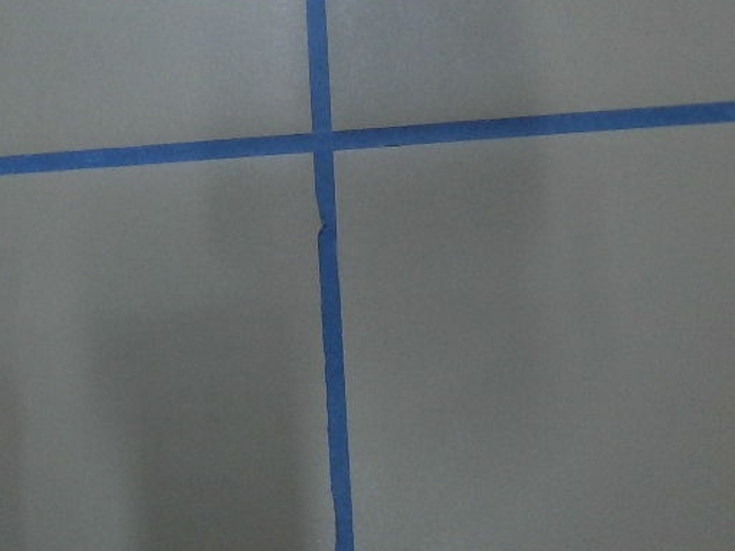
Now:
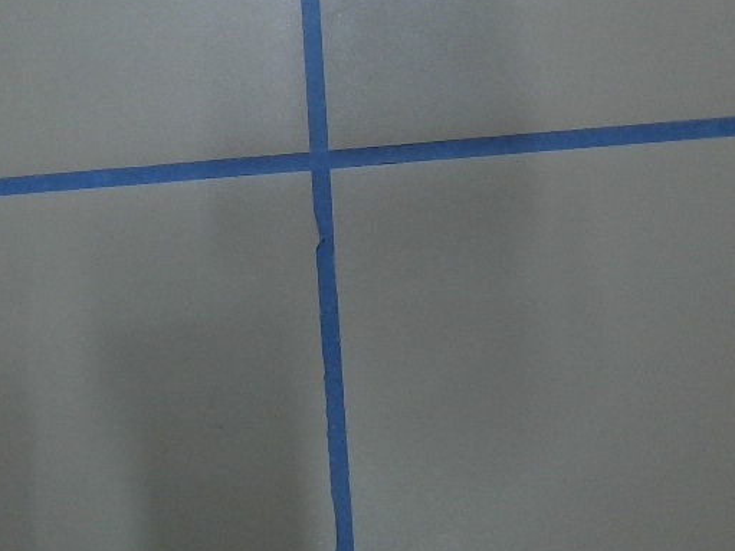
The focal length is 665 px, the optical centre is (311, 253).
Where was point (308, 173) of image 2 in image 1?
[310, 155]
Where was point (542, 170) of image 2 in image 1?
[557, 154]
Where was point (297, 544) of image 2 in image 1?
[295, 541]
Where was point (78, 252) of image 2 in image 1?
[69, 236]
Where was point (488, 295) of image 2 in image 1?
[497, 285]
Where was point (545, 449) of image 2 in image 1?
[555, 446]
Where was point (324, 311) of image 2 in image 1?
[325, 300]
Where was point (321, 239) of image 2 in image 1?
[323, 225]
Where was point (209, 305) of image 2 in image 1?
[205, 293]
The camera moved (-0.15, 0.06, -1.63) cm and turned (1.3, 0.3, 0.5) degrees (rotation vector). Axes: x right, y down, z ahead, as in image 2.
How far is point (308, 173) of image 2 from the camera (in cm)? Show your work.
In image 1: (310, 155)
Lens distortion: small
Without the rotation = (310, 155) rotated by (-1.3, -0.3, -0.5) degrees = (306, 170)
Parallax in y = 170 - 173 = -3 px, too small to triangulate
Estimated depth ≈ 35.6 cm
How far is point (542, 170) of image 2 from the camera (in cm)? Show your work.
In image 1: (557, 154)
Lens distortion: small
Without the rotation = (557, 154) rotated by (-1.3, -0.3, -0.5) degrees = (551, 167)
Parallax in x = 551 - 542 = 9 px, too small to triangulate
Estimated depth ≈ 34.5 cm
